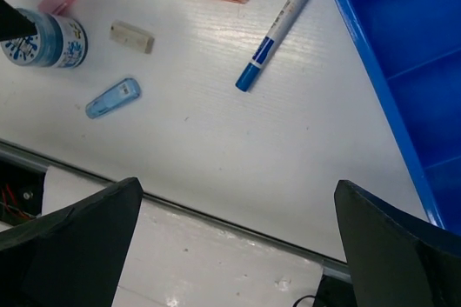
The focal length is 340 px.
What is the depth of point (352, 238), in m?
0.124
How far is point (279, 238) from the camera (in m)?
0.405
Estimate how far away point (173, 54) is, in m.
0.403
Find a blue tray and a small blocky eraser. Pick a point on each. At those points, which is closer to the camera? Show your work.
Blue tray: at (430, 4), depth ≈ 31.4 cm
Small blocky eraser: at (134, 37), depth ≈ 40.3 cm
Compare the depths: 31.4 < 40.3
Answer: blue tray
